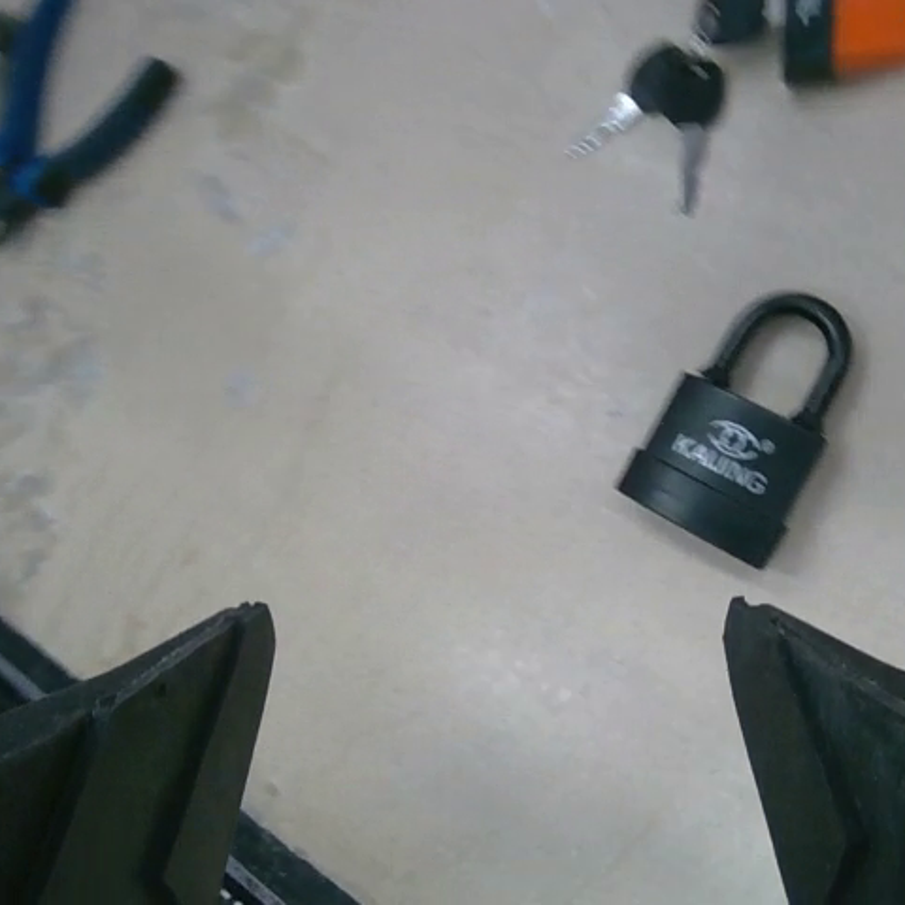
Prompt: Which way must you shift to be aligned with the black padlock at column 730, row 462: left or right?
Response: Should be right.

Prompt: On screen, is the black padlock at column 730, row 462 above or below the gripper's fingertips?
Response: The black padlock at column 730, row 462 appears above the gripper's fingertips in the picture.

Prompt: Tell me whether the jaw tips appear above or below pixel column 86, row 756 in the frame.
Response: In the frame, the jaw tips are above pixel column 86, row 756.

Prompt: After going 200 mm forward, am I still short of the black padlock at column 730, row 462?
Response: no

